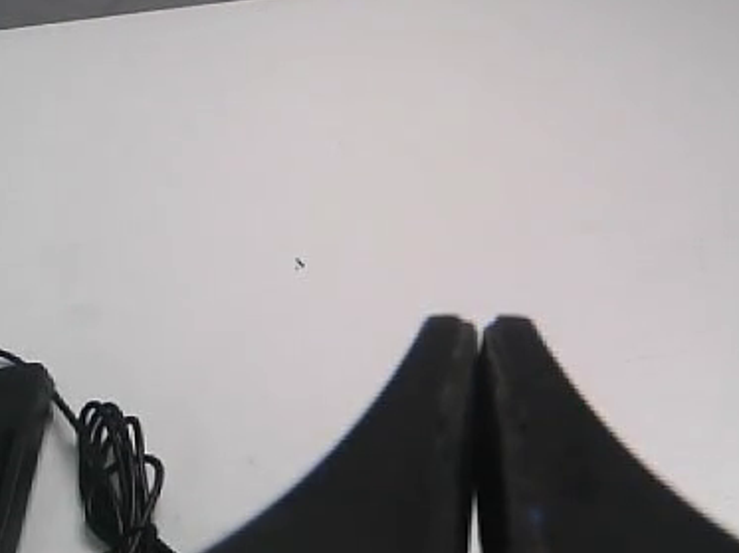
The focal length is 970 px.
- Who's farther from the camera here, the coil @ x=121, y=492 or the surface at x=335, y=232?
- The surface at x=335, y=232
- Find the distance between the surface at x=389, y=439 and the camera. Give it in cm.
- 8.7 cm
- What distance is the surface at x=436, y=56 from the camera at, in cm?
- 57.1 cm
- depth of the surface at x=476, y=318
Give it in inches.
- 15.8 in
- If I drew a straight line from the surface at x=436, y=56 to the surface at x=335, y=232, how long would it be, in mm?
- 169 mm
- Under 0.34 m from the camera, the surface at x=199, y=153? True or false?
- False
